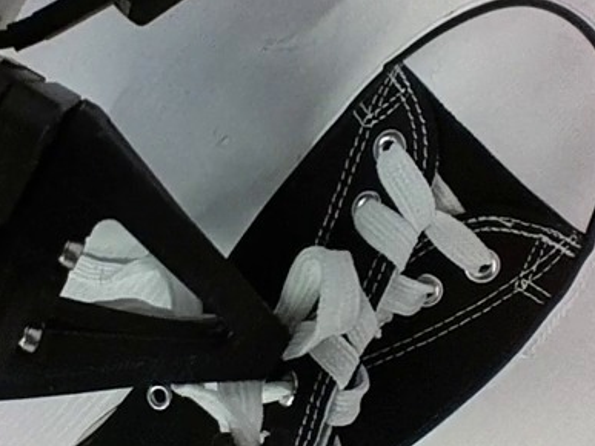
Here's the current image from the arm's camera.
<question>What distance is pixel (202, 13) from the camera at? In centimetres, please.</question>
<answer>approx. 19.4 centimetres</answer>
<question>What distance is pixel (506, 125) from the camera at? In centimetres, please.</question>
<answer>approx. 12.8 centimetres</answer>
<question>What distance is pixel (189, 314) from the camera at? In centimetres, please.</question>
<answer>approx. 13.4 centimetres</answer>
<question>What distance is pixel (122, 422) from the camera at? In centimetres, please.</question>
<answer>approx. 15.6 centimetres</answer>
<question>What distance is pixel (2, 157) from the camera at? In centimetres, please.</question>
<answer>approx. 6.8 centimetres</answer>
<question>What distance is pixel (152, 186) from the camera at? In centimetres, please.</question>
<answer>approx. 10.1 centimetres</answer>
